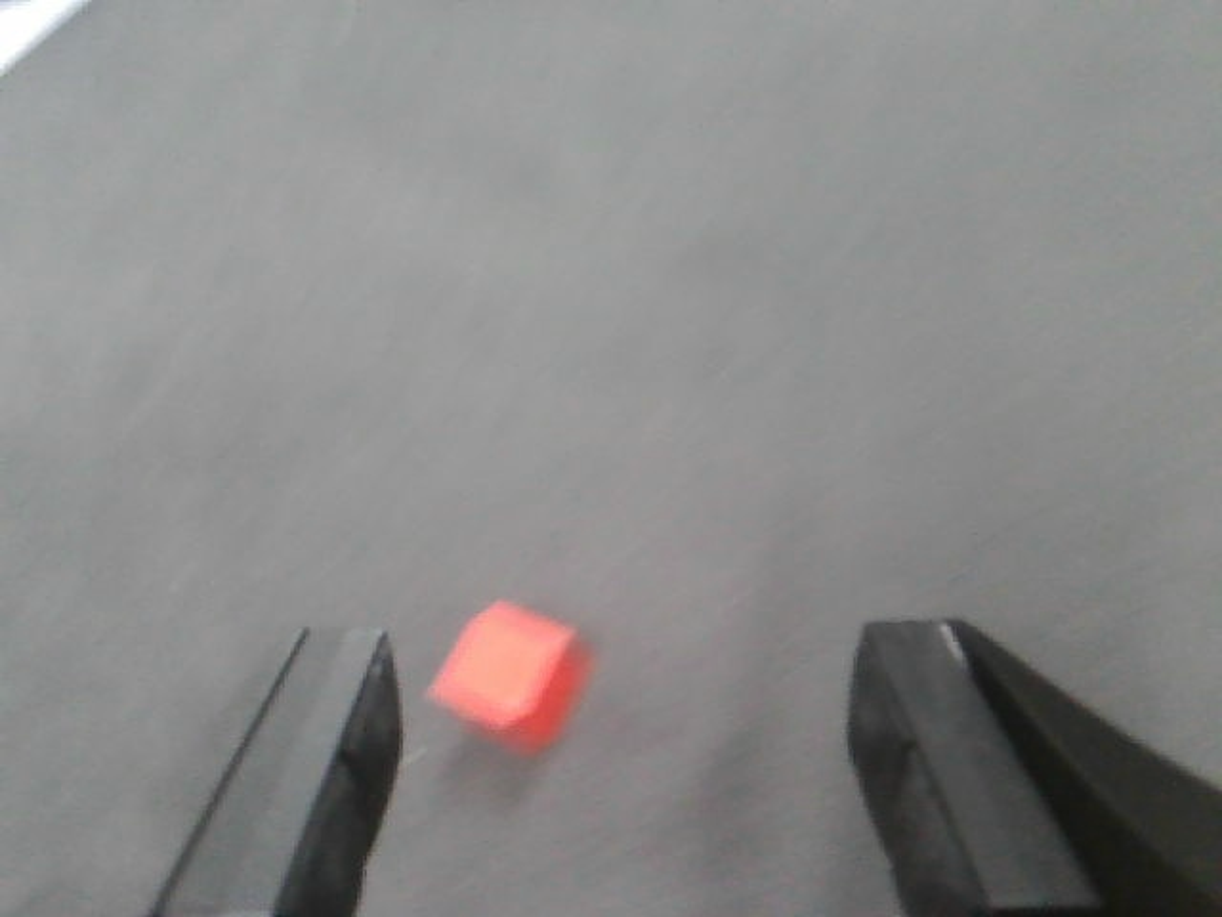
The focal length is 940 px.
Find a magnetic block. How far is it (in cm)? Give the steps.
Location: (510, 679)
Edges: (458, 641), (573, 705)
Size in pixels = √((573 − 458)² + (705 − 641)²) = 132 px
Real size ≈ 5.2 cm
Depth = focal length × real size / size in pixels = 940 × 5.2 / 132 = 37.0 cm
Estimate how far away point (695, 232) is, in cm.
50.6
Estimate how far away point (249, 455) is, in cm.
47.5
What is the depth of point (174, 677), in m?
0.407
